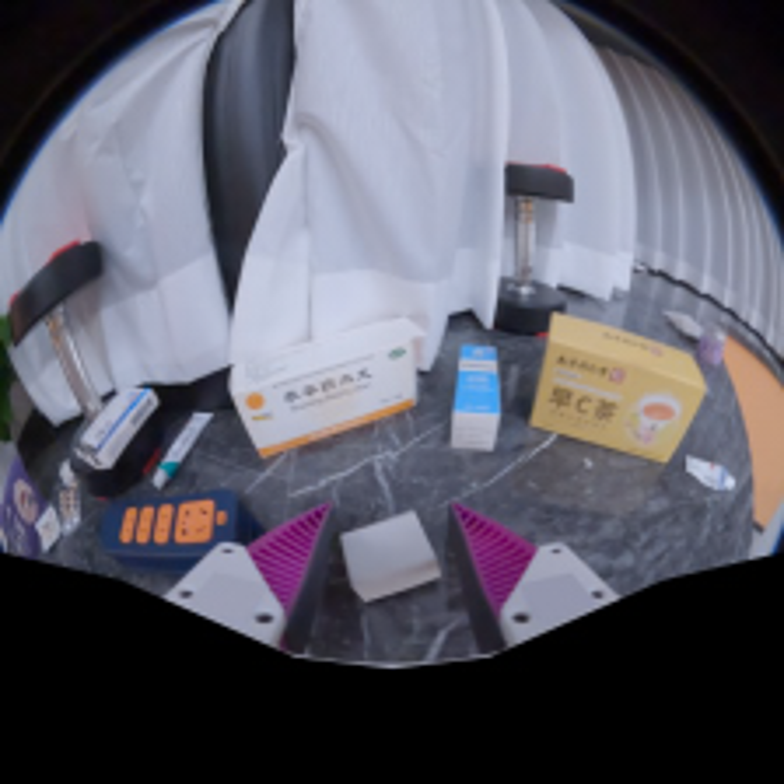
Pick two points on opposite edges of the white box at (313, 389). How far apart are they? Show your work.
True span ≈ 17.1 cm
Endpoints: (238, 415), (414, 356)
Span in pixels = √((414 - 238)² + (415 - 356)²) = 186 px
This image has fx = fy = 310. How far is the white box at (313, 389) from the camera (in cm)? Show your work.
Distance from the camera = focal length × true span / span in pixels = 310 × 17.1 / 186 = 28.5 cm
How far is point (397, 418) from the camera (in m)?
0.312
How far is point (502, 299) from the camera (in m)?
0.438
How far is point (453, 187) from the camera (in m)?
0.240
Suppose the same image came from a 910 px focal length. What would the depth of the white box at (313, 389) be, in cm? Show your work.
Distance from the camera = focal length × true span / span in pixels = 910 × 17.1 / 186 = 83.7 cm
